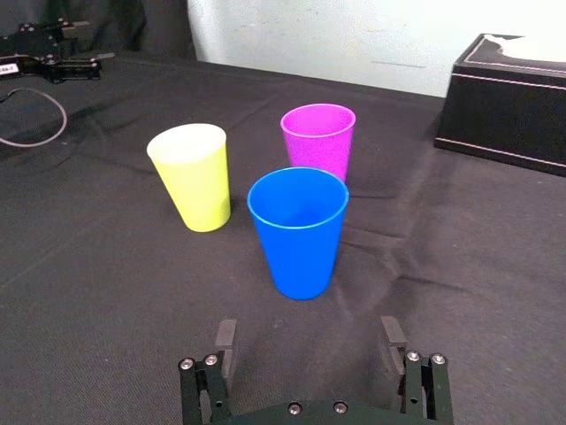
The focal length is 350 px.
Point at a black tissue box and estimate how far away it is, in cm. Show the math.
Position in the image: (513, 106)
Edge pixels: (499, 160), (524, 59)
Span in pixels = sqrt((524 - 499)^2 + (160 - 59)^2) = 104 px
Real span: about 9.9 cm
Distance = focal length * real span / span in pixels = 350 * 9.9 / 104 = 33.3 cm
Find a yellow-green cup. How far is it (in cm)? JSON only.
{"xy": [193, 188], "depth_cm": 28.1}
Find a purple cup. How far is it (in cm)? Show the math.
Position in the image: (317, 138)
Edge pixels: (282, 133), (351, 144)
Span in pixels = sqrt((351 - 282)^2 + (144 - 133)^2) = 70 px
Real span: about 5.9 cm
Distance = focal length * real span / span in pixels = 350 * 5.9 / 70 = 29.5 cm
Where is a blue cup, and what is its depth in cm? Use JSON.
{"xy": [299, 231], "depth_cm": 19.8}
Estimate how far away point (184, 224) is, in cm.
33.4
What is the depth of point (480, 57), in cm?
35.4
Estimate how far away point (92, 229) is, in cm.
33.7
